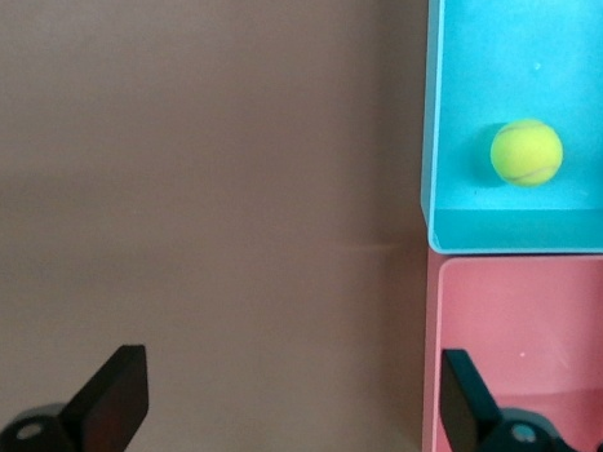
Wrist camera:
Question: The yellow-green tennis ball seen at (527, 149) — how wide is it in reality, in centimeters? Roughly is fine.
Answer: Probably around 6 cm.

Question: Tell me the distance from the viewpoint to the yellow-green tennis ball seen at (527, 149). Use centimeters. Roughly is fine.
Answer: Depth: 47 cm.

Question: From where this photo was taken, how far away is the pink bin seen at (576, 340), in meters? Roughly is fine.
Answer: The depth is 0.58 m.

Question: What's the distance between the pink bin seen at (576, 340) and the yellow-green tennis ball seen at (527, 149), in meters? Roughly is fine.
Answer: Roughly 0.26 m in a straight line.

